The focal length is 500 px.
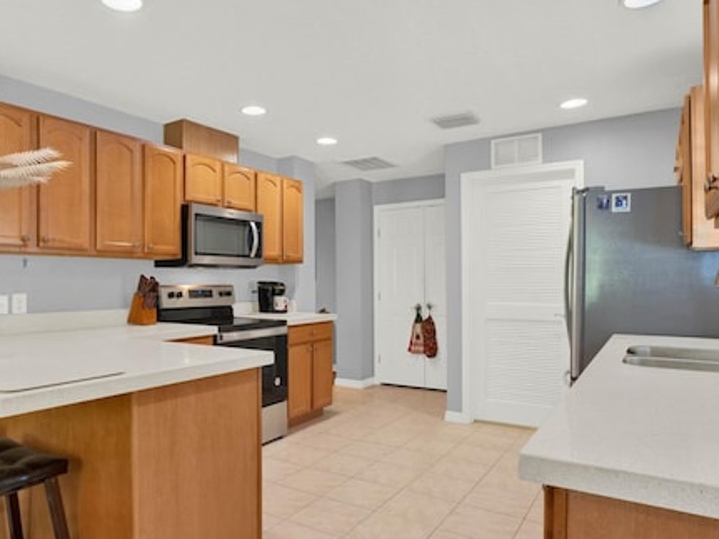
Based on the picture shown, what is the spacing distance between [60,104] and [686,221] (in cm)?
369

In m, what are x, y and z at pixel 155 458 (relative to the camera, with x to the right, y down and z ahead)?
(-0.68, 0.63, 1.60)

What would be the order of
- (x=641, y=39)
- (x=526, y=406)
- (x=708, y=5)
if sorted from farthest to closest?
(x=526, y=406)
(x=641, y=39)
(x=708, y=5)

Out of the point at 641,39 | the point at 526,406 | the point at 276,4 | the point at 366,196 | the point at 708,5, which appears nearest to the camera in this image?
the point at 708,5

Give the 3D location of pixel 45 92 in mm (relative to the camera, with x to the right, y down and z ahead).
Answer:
(-2014, -1130, 3110)

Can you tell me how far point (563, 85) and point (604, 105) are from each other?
605mm

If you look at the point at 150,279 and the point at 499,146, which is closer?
the point at 150,279

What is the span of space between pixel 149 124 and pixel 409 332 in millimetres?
3625

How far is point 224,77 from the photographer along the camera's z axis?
121 inches

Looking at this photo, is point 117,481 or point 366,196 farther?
point 366,196

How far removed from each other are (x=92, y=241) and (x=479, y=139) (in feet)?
10.6

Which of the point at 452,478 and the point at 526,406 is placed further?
the point at 526,406

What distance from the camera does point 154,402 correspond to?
5.27ft

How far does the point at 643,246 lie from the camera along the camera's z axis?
2.99 metres

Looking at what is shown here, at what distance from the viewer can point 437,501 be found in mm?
2834

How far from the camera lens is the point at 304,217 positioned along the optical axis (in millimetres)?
5085

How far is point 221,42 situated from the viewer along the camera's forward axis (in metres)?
2.64

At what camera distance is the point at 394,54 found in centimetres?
286

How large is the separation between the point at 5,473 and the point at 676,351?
2.73 meters

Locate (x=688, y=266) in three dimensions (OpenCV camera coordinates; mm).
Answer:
(1758, -9, 2904)

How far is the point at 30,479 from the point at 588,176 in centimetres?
411

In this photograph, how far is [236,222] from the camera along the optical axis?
399cm

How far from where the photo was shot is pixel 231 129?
13.4 feet
